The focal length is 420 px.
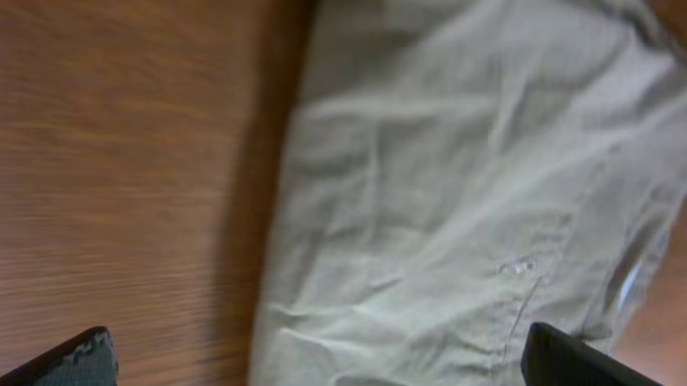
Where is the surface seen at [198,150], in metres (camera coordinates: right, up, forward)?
(-0.051, 0.015, 0.146)

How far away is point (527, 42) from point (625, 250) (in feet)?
0.643

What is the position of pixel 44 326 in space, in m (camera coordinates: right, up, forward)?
(-0.103, -0.046, 0.139)

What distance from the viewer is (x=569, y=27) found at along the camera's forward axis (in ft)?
0.710

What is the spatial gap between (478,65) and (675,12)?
15.9cm

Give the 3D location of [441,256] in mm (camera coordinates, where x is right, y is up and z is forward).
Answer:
(49, -32, 216)

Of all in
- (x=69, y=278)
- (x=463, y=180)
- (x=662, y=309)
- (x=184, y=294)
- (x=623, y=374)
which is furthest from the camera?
(x=662, y=309)

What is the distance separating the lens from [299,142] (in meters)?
0.163

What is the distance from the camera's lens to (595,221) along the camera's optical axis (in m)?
0.285

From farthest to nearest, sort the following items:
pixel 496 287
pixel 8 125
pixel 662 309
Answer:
pixel 662 309 → pixel 496 287 → pixel 8 125

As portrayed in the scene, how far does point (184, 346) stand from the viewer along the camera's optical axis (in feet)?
0.553

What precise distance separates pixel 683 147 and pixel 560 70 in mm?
165

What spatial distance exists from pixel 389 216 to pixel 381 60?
2.61 inches

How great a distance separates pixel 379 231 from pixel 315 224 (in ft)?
0.101

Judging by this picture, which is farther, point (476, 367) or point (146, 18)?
point (476, 367)

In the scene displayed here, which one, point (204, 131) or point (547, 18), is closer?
point (204, 131)

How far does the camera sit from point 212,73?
0.459 feet

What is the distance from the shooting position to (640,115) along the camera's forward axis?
27.0 centimetres

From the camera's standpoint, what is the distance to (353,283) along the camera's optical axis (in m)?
0.190

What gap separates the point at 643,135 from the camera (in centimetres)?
28.1

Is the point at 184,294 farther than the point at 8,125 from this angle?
Yes

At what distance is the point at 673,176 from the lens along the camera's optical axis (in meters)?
0.320
